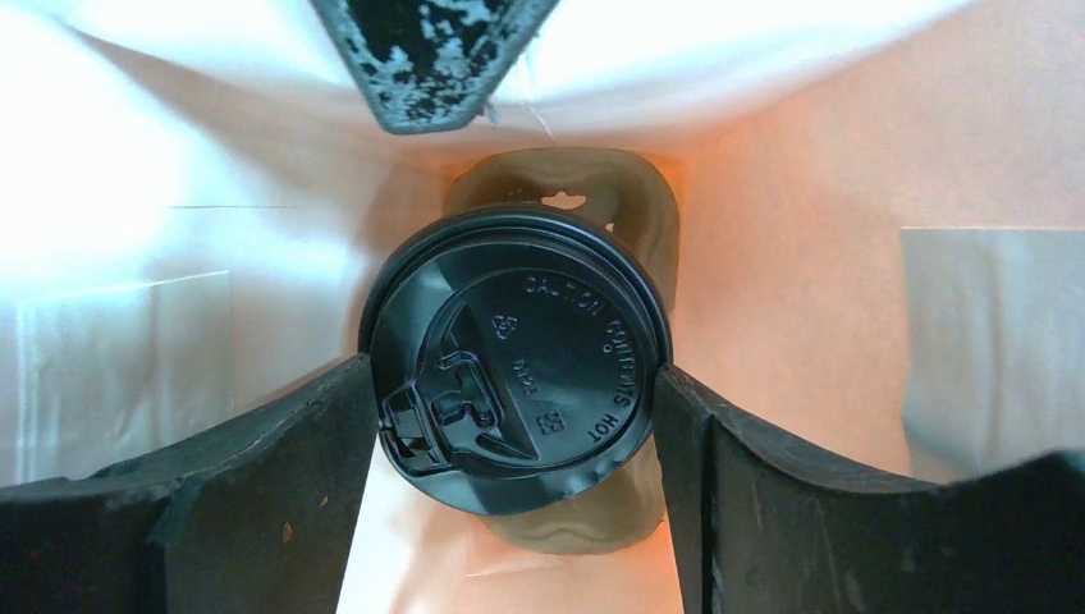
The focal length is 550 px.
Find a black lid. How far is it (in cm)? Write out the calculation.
Pixel: (513, 335)
Opposite edges: (484, 210), (551, 502)
Size in pixels = √((551 - 484)² + (502 - 210)²) = 300 px
Physical size ≈ 8.0 cm
Distance = focal length × physical size / size in pixels = 550 × 8.0 / 300 = 14.7 cm
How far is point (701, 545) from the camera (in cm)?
10.1
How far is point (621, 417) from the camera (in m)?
0.14
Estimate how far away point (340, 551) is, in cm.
11.9
